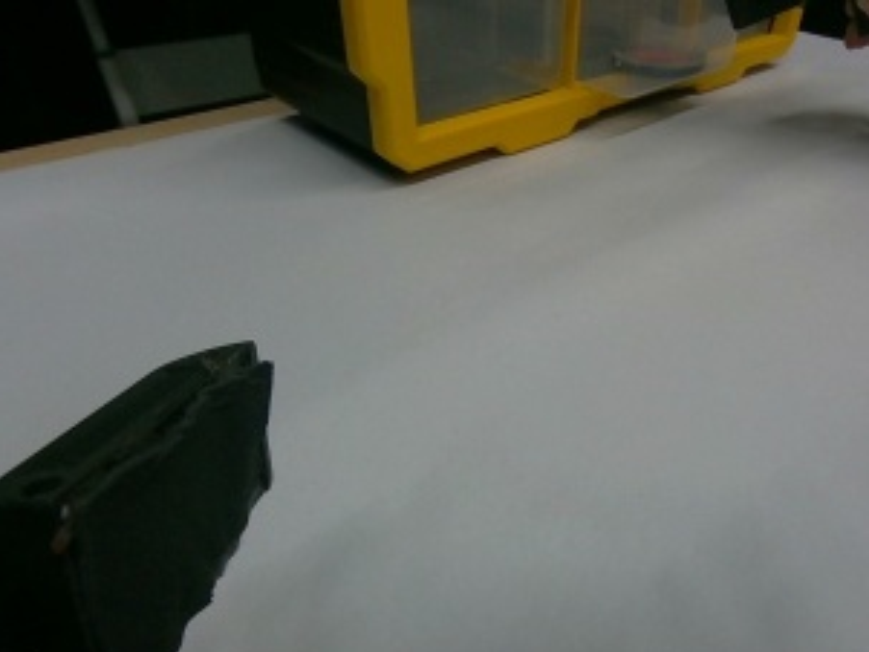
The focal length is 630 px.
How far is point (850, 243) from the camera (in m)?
0.29
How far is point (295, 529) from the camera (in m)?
0.16
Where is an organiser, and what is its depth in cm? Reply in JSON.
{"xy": [483, 137], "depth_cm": 33.8}
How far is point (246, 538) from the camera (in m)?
0.16
